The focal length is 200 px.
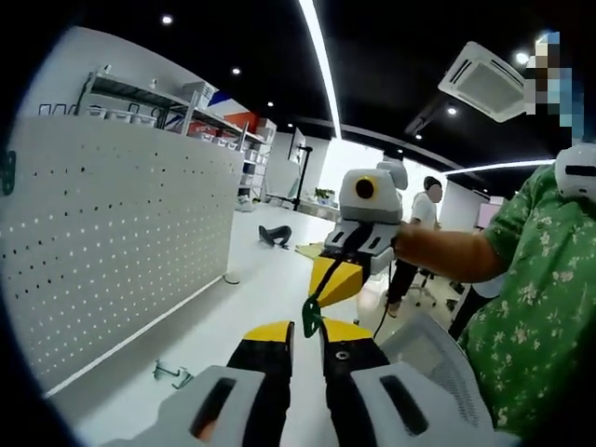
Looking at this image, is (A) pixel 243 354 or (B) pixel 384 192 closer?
(A) pixel 243 354

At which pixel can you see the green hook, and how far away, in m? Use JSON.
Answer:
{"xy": [312, 321], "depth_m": 0.146}

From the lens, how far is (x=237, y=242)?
86.5cm

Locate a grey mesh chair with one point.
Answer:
(438, 363)

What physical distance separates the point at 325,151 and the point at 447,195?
159.01 inches

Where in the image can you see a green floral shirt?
(531, 307)

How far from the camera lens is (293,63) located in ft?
7.78

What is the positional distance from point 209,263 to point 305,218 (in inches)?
54.98

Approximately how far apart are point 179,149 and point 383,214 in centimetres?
33.8

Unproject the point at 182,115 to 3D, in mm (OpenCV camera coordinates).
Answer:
(-1903, -1777, 2282)

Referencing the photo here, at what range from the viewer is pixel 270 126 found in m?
4.72

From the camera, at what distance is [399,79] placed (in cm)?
200.1

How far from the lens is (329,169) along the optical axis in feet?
18.51

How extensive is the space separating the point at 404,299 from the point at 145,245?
293.5cm

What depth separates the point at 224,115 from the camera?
11.021ft

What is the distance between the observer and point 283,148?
533.7 cm

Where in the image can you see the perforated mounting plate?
(113,242)

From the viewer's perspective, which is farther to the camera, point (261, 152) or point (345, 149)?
point (345, 149)

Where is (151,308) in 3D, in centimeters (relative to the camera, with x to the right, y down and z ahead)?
(-30.3, 16.1, 28.2)

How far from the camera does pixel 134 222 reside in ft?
0.73

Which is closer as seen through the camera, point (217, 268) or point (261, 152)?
point (217, 268)
